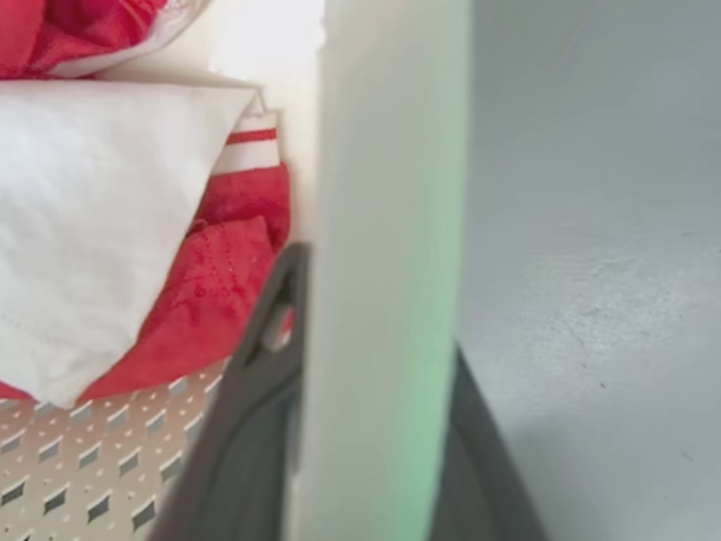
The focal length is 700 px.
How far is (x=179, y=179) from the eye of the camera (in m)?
0.223

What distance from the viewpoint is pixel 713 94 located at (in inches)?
12.06

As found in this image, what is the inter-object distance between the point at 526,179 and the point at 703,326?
10.0 cm

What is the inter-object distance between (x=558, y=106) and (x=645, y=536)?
0.197m

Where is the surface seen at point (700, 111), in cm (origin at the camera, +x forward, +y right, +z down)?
(31.0, 15.0, -7.1)

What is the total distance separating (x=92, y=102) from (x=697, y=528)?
0.306 m

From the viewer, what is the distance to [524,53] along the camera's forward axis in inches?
12.22

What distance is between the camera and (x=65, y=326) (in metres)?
0.214

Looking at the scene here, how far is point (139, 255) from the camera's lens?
0.722 feet

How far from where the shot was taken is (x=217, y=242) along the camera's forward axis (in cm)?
22.7

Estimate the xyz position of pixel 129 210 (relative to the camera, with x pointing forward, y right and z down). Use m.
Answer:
(0.218, -0.073, -0.019)

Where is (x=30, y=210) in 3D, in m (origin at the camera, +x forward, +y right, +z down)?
(0.210, -0.102, -0.019)

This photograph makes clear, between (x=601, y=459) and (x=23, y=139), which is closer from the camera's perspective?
(x=23, y=139)

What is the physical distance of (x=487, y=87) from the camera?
319mm

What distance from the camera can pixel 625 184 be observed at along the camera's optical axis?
1.069 ft

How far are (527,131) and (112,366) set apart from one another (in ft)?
0.688

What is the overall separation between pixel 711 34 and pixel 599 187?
0.079 metres

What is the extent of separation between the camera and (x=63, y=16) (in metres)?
0.226

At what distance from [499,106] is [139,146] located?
0.175m
